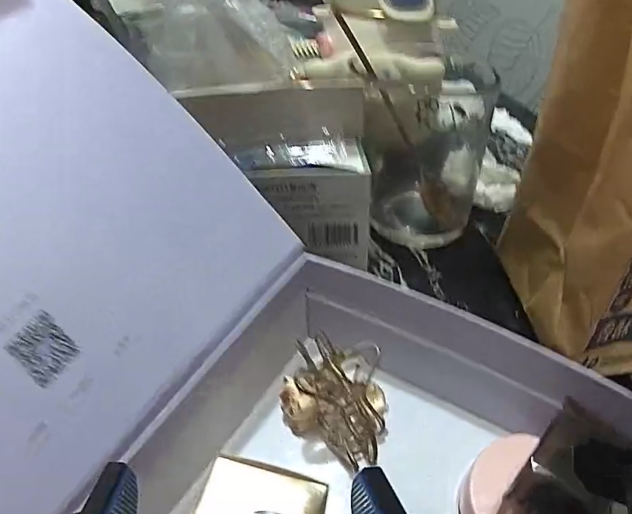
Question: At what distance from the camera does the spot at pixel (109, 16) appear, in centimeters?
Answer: About 36.8 centimeters

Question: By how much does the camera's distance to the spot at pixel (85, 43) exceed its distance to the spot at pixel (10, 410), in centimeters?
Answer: About 5.6 centimeters

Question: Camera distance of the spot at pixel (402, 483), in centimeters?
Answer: About 18.4 centimeters

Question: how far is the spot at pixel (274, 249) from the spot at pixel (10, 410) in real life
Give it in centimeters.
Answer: About 12.1 centimeters

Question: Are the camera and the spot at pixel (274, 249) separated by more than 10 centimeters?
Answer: Yep

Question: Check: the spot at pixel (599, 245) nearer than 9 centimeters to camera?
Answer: Nope

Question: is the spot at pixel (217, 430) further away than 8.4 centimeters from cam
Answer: Yep

